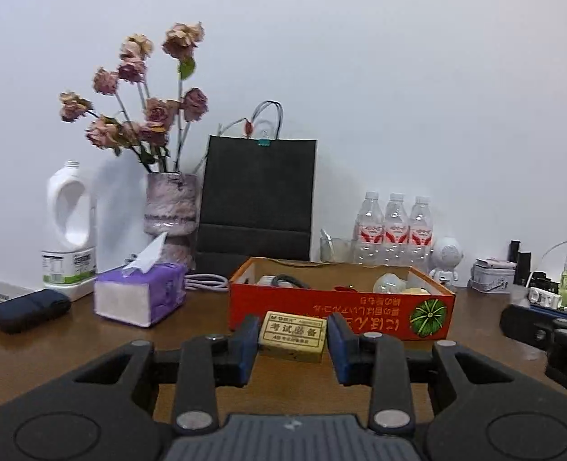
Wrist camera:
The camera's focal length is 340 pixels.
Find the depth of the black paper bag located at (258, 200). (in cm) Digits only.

72.5

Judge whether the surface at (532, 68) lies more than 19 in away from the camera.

Yes.

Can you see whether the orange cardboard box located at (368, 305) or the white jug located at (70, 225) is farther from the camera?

white jug

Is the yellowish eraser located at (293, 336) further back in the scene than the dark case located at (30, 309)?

No.

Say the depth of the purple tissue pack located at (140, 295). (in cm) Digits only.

42.7

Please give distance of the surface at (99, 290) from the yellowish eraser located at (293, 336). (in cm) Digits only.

40.1

